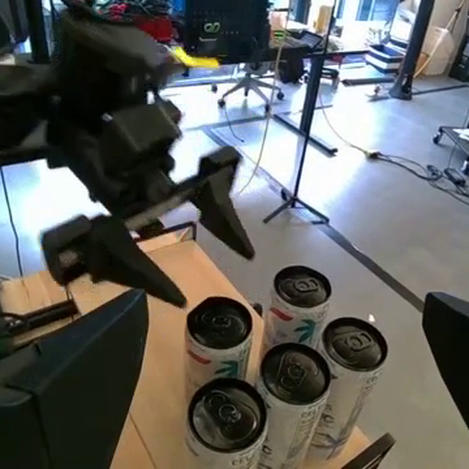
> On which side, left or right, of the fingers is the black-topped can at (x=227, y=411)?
left
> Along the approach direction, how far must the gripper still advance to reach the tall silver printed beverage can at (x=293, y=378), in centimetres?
15.9 centimetres
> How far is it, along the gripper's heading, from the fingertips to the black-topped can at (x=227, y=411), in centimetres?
12.9 centimetres
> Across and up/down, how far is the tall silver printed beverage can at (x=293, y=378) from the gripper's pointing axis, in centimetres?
right 1.6 centimetres; down 15.5 centimetres
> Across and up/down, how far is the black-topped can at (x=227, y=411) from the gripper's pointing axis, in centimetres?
left 3.1 centimetres; down 15.8 centimetres
